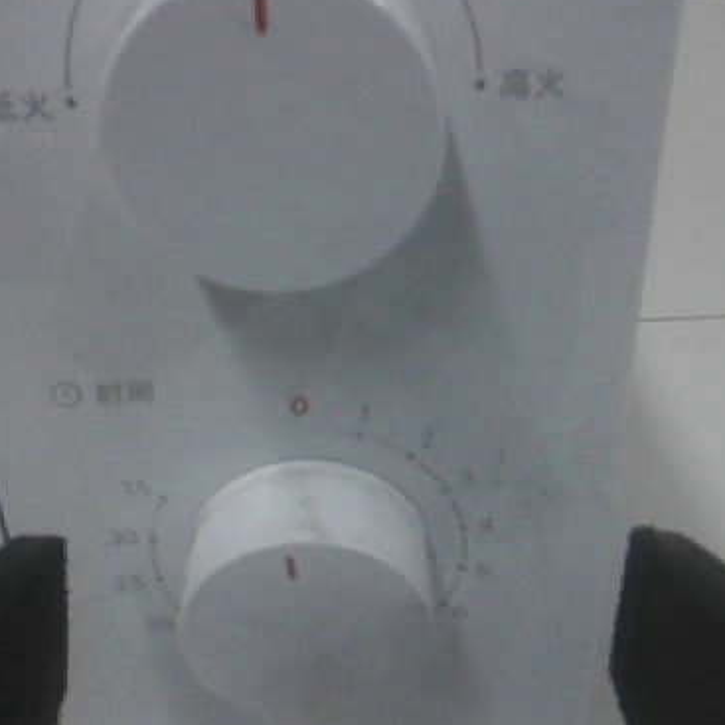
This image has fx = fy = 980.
Question: What would it take, sideways and vertically, for the arm to point at the round button at pixel (x=273, y=127)? A rough figure will do.
Answer: Roughly 0 inches to the left and 2 inches up.

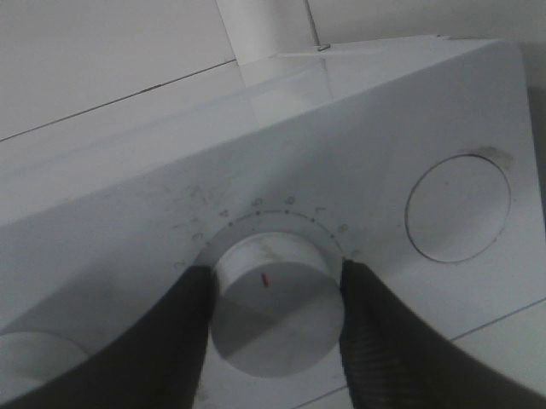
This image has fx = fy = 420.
Question: What would it take, sideways and vertically, for the arm to point at the round button at pixel (x=457, y=208)? A rough figure will do.
Answer: Roughly 2 inches to the right and 1 inch up.

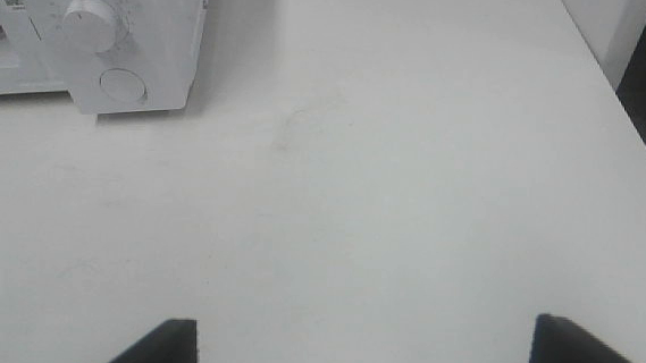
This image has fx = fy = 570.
Question: What would it take, sideways and vertically, for the arm to point at the microwave at pixel (x=102, y=31)? A rough figure will do.
Answer: Roughly 7 inches to the left and 2 inches up.

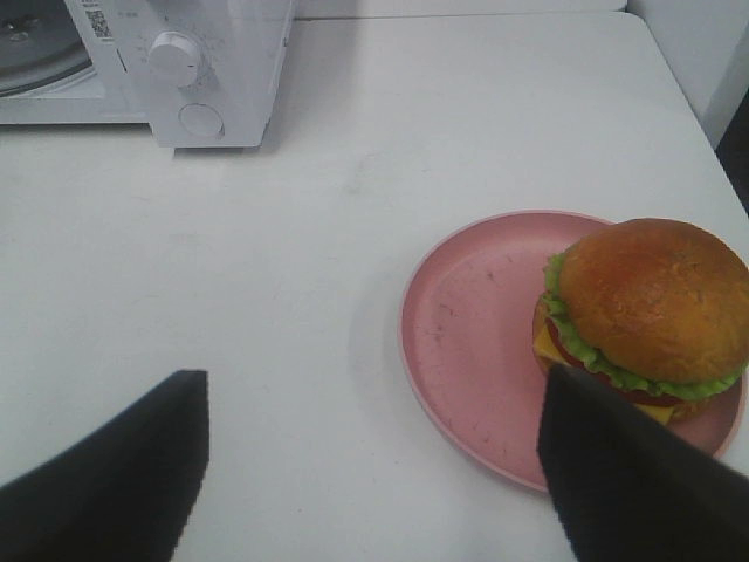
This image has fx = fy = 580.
Question: What would it take, sideways and vertically, for the arm to point at the microwave at pixel (x=183, y=67)? A rough figure will do.
Answer: Roughly 5 inches to the left and 2 inches up.

